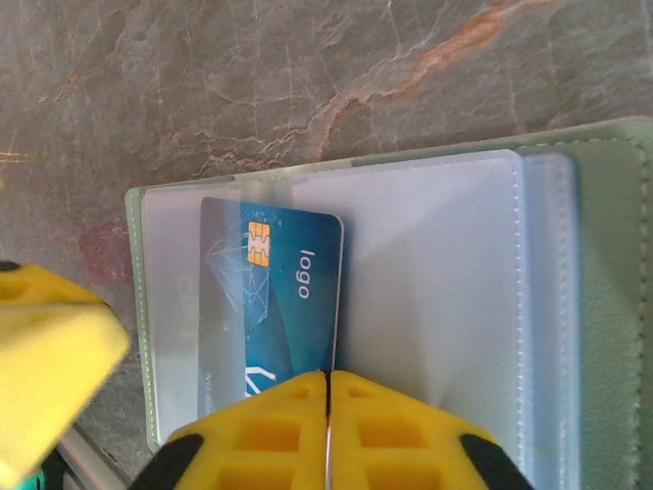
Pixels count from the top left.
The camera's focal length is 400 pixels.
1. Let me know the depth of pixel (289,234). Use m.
0.098 m
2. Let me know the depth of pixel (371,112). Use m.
0.095 m
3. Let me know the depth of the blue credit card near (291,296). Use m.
0.099 m
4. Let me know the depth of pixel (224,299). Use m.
0.119 m
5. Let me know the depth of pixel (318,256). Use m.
0.093 m
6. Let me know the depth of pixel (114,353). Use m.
0.099 m
